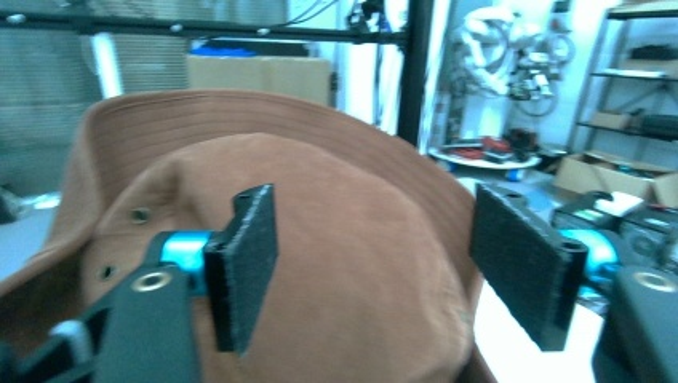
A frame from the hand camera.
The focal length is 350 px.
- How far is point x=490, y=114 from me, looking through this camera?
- approximately 2.939 m
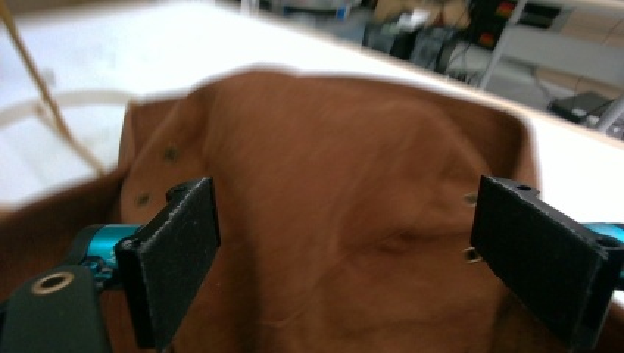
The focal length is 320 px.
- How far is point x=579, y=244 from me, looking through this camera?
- approximately 0.065 m
